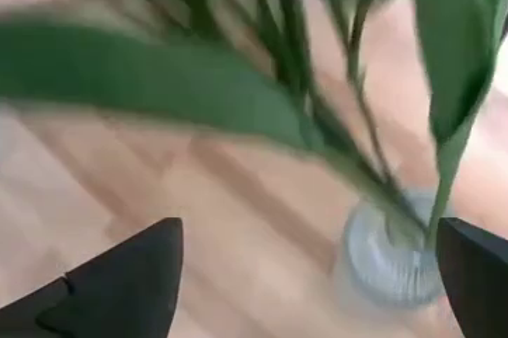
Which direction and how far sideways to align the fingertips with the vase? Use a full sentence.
Relative to the jaws, the side-to-side position of the vase is 60 mm to the right.
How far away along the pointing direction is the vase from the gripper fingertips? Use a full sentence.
The approach depth from the fingertips to the vase is about 165 mm.
